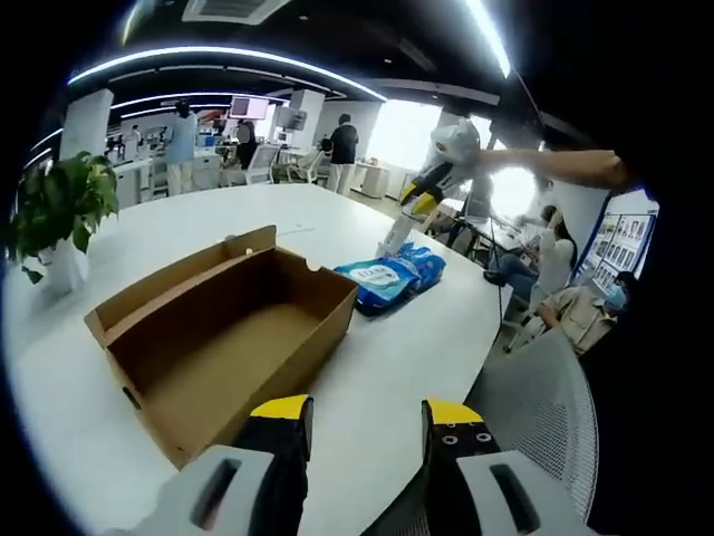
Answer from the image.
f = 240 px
> What is the depth value of the point at (267, 127)? [centimetres] A rough figure will do. Leave out the unit.
275
> What is the depth value of the point at (333, 350)? [centimetres] A rough figure will do. Leave out the unit.
33
> What is the depth value of the point at (289, 128)? [centimetres] A rough figure will do. Leave out the unit.
280
> What is the depth value of the point at (368, 319)? [centimetres] A rough figure will do. Leave out the unit.
40
> What is the depth value of the point at (482, 214)? [centimetres] A rough figure will do. Leave out the unit.
107
> What is the depth value of the point at (302, 309)? [centimetres] A rough figure will do. Leave out the unit.
37
> Camera distance of the point at (172, 239)? [centimetres] A rough figure will do. Leave out the unit.
44
